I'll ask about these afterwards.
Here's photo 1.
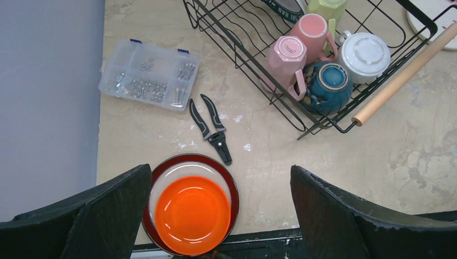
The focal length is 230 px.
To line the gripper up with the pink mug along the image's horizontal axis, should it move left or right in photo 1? right
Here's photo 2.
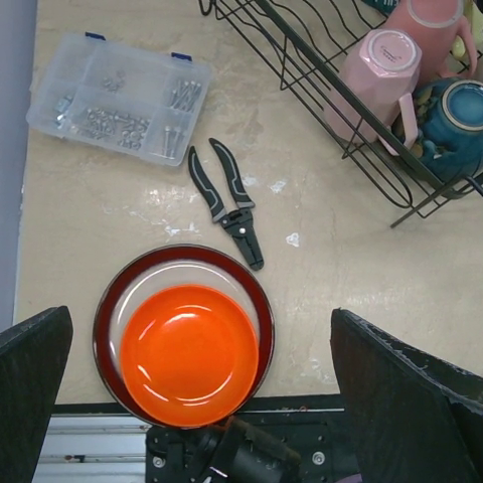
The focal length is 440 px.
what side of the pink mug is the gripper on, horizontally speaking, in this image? left
